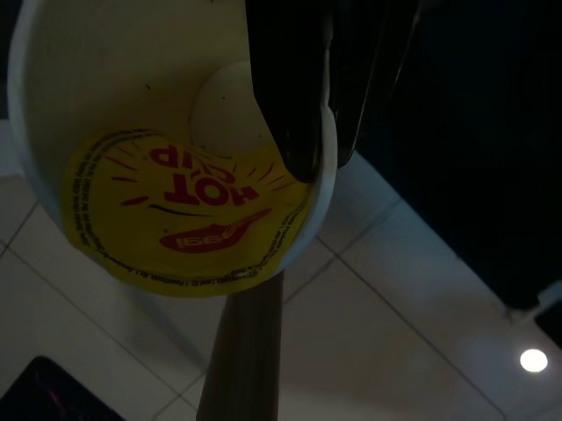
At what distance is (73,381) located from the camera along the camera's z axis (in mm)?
947

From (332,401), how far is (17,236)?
0.88 meters

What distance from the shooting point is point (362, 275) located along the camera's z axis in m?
0.77

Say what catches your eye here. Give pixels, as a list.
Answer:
- cup (176, 167)

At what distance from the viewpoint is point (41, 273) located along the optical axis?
88.1 cm

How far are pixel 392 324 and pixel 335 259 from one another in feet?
0.66

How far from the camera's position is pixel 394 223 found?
28.42 inches

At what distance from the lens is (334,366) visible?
33.06 inches

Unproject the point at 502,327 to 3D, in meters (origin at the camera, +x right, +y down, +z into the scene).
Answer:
(0.476, 0.239, 0.743)

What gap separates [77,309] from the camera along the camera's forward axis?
89.2cm

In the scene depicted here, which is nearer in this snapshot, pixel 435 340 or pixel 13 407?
pixel 435 340

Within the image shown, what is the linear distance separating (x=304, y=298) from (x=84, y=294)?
554 millimetres

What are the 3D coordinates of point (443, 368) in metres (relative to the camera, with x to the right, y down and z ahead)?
(0.373, 0.352, 0.799)

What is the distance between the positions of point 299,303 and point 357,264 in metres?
0.17

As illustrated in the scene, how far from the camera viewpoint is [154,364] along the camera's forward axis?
89.4 centimetres

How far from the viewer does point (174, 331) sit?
0.87 metres

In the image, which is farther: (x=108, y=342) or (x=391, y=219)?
(x=108, y=342)
